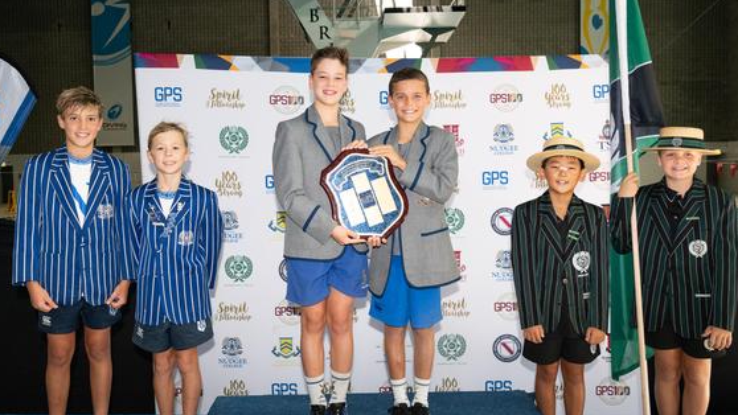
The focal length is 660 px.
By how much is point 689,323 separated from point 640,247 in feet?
1.13

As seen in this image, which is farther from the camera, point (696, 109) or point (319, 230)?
point (696, 109)

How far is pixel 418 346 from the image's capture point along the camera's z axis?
8.38 feet

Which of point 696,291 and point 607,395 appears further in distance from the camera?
point 607,395

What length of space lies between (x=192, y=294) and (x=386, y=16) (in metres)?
5.82

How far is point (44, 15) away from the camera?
15869mm

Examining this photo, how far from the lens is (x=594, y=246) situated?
107 inches

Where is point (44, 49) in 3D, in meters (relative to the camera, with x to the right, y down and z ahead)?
(-7.75, -3.77, 15.91)

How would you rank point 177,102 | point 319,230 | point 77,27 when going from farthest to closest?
point 77,27 → point 177,102 → point 319,230

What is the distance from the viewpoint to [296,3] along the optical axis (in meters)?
7.14

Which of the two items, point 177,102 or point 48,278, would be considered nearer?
point 48,278

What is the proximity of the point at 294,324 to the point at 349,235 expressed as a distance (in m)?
1.45

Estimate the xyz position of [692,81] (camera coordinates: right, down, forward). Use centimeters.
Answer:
(806, -315, 1651)

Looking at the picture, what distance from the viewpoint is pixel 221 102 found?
3537 mm

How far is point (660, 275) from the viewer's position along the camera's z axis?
2.65 m

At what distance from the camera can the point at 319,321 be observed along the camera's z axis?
2.47m

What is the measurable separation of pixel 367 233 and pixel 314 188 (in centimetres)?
26

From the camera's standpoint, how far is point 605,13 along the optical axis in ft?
49.3

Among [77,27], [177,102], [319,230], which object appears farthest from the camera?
[77,27]

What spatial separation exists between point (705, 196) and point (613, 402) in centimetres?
149

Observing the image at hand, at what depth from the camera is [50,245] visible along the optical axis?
2.57 m

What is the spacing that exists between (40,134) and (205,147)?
1417 centimetres

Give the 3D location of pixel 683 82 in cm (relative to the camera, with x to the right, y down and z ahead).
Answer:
(784, -312, 1654)
